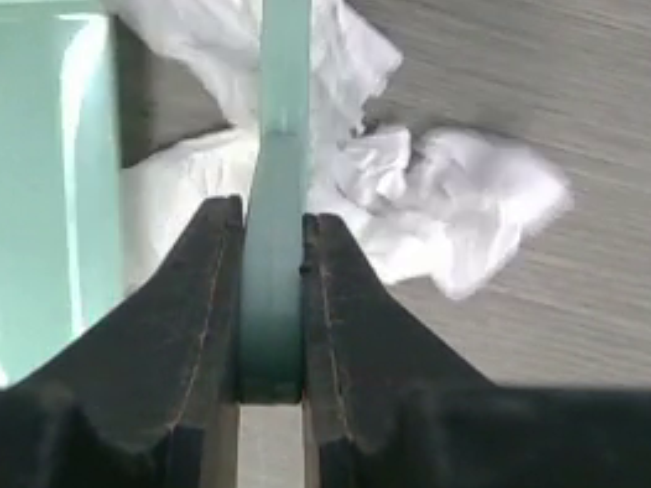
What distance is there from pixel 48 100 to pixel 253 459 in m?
0.140

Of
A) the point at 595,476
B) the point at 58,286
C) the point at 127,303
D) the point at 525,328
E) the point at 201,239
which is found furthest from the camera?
the point at 525,328

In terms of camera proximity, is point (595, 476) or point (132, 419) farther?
point (132, 419)

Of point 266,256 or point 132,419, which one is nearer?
point 132,419

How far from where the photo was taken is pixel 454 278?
326 mm

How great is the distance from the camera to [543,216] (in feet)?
1.064

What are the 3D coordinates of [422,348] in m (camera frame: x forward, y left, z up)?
(0.092, -0.009, -0.009)

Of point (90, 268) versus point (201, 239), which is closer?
point (201, 239)

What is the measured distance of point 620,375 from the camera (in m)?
0.340

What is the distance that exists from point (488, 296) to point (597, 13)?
0.326 ft

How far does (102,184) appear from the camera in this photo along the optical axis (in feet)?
1.007

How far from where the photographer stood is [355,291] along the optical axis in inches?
4.19

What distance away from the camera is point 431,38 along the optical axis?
30.9cm

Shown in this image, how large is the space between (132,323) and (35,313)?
0.232 m

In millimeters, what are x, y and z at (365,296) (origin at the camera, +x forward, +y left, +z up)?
(105, -4, -5)

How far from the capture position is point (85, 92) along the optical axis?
0.981ft

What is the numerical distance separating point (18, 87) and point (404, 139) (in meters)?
0.124

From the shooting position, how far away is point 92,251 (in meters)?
0.313

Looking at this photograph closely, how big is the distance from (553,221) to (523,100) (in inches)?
1.65

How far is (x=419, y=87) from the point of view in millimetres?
313

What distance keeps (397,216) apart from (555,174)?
5.4 centimetres

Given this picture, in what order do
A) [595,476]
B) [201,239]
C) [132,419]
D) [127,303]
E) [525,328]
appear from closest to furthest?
[595,476]
[132,419]
[127,303]
[201,239]
[525,328]

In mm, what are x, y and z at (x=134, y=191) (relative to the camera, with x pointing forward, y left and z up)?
(318, 63, 17)
